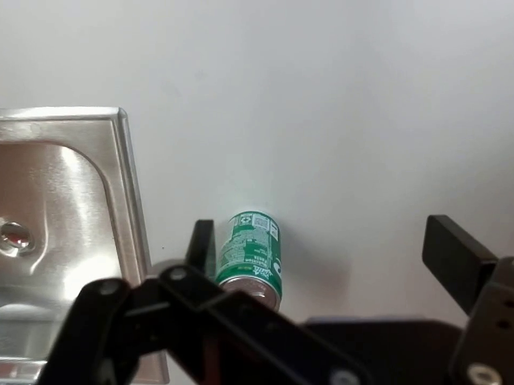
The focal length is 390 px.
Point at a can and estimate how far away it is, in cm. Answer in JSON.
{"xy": [250, 248], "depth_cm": 33.1}
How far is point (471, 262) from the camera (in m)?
0.128
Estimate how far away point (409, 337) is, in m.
0.092
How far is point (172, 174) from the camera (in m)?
0.380
